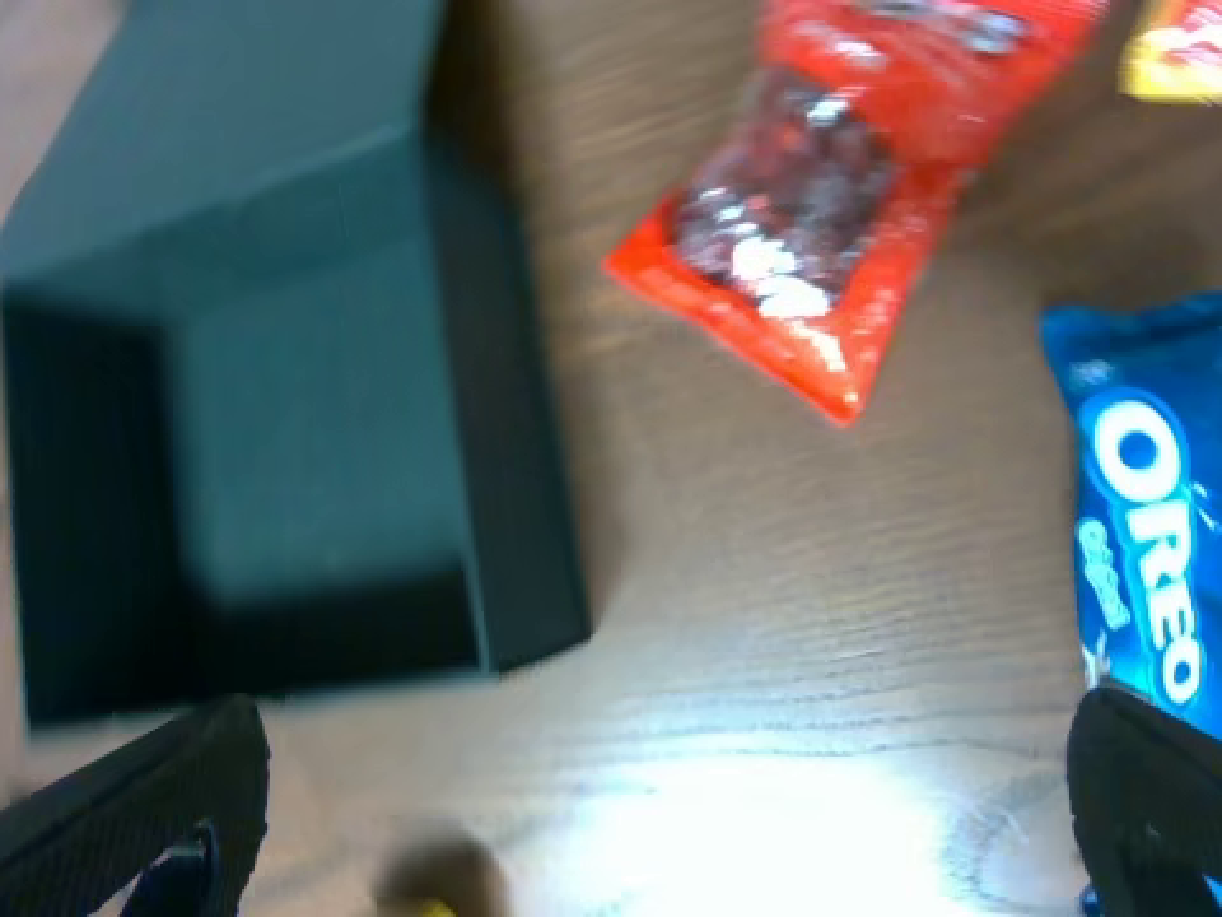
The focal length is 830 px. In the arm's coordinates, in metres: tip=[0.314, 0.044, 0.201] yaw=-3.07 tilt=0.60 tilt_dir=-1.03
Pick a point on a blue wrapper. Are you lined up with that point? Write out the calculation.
Blue wrapper: pixel (1146, 368)
Where the gripper would land if it went straight down: (830, 607)
Gap right in the picture ~ 0.097 m
Gap up in the picture ~ 0.076 m
Picture right, in the arm's axes = (cos(yaw), sin(yaw)) = (cos(-3.07), sin(-3.07)) = (-0.997, -0.072)
Picture up, in the arm's axes = (-sin(yaw), cos(yaw)) = (0.072, -0.997)
Move = gap right * picture right + gap up * picture up = 0.097 * (-0.997, -0.072) + 0.076 * (0.072, -0.997) = (-0.091, -0.083) m
Target = tip + move = (0.314, 0.044) + (-0.091, -0.083) = (0.223, -0.039) m
Length of the move = sqrt((-0.091)**2 + (-0.083)**2) = 0.123 m
Lined up (within 0.02 m)? 0.123 >= 0.02, so no
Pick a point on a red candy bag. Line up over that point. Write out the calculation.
Red candy bag: pixel (782, 245)
Where the gripper would land if it went straight down: (830, 607)
Gap right in the picture ~ -0.011 m
Gap up in the picture ~ 0.125 m
Picture right, in the arm's axes = (cos(yaw), sin(yaw)) = (cos(-3.07), sin(-3.07)) = (-0.997, -0.072)
Picture up, in the arm's axes = (-sin(yaw), cos(yaw)) = (0.072, -0.997)
Move = gap right * picture right + gap up * picture up = -0.011 * (-0.997, -0.072) + 0.125 * (0.072, -0.997) = (0.020, -0.124) m
Target = tip + move = (0.314, 0.044) + (0.020, -0.124) = (0.334, -0.080) m
Length of the move = sqrt(0.020**2 + (-0.124)**2) = 0.126 m
Lined up before moving (within 0.02 m)? 0.126 >= 0.02, so no
